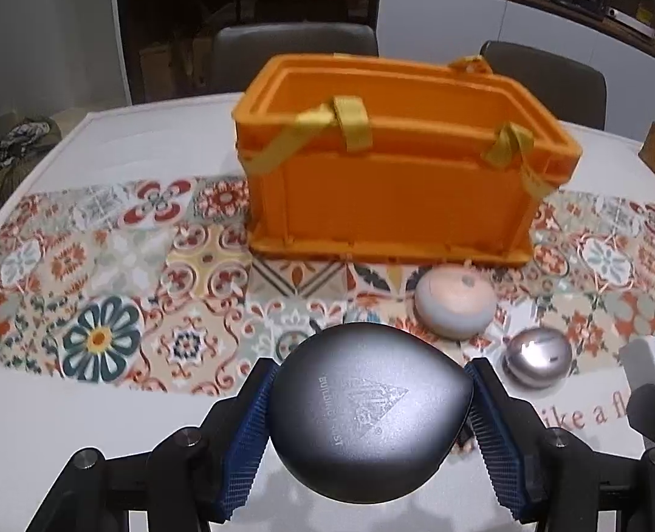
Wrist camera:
<question>What's the depth to the shiny silver oval case located at (536,361)? Round it.</question>
<answer>25 cm</answer>
<question>the depth at the grey teardrop-shaped case located at (367,411)? Round it.</question>
<answer>9 cm</answer>
<question>Give the 3D distance separating the grey teardrop-shaped case located at (367,411) and the orange crate located at (400,168). Round it.</question>
<answer>23 cm</answer>
<question>The shiny silver oval case located at (536,361) from the surface at (499,82), distance? Round it.</question>
<answer>33 cm</answer>
<question>What's the z-distance of the orange crate located at (400,168) from the camera? Round it.</question>
<answer>28 cm</answer>
<question>How far does the camera sit from the surface at (223,498)? Round it.</question>
<answer>6 cm</answer>
<question>From this vantage point, how far off is the surface at (474,172)? Round it.</question>
<answer>28 cm</answer>
<question>Next, the distance between the surface at (482,126) and the surface at (486,87). Round it.</question>
<answer>5 cm</answer>
